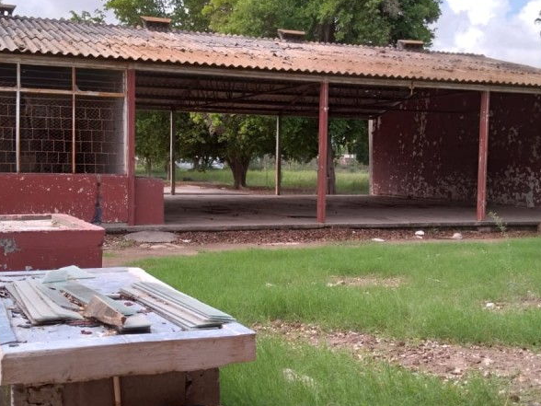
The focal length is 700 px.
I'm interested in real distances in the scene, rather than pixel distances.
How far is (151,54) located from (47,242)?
31.5ft

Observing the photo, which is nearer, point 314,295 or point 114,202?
point 314,295

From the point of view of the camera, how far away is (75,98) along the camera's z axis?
42.7 feet

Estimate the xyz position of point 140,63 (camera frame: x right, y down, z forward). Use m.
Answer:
(-2.42, -2.58, 13.07)

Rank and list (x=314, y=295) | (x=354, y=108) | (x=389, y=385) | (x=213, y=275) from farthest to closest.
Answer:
(x=354, y=108) → (x=213, y=275) → (x=314, y=295) → (x=389, y=385)

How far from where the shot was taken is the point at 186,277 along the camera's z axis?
8.15 metres

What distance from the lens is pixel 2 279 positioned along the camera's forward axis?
3.80m

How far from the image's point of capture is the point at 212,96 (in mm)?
20685

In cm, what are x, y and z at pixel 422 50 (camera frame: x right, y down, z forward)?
(462, -463, 2131)

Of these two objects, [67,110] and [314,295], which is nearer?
[314,295]

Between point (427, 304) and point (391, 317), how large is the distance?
635 mm

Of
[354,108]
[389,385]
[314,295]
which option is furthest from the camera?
[354,108]

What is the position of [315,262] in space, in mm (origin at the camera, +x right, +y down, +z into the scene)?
(626, 840, 9856)

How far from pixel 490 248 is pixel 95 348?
10.4 m

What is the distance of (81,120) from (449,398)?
423 inches

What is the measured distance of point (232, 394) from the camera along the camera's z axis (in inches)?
156

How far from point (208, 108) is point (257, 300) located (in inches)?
638

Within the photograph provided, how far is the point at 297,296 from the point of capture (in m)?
6.91

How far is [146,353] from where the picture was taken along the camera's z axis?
268 centimetres

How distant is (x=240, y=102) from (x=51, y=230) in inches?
693

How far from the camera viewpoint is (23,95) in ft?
42.4

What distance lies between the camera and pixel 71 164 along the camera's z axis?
13.6 metres

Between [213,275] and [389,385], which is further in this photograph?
[213,275]
